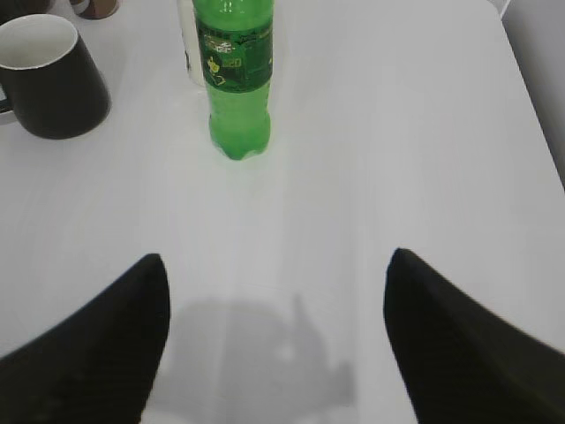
What's the depth to pixel (483, 145)? -> 17.7 inches.
How far is pixel (54, 335) from where the picture was taken? -> 3.1 inches.
how far apart pixel (491, 115) and pixel (54, 335) -> 19.2 inches.
Distance of pixel (491, 115) from the lens? -> 18.6 inches.
Who is nearer to the camera, pixel (255, 153) or pixel (57, 276)? -> Pixel (57, 276).
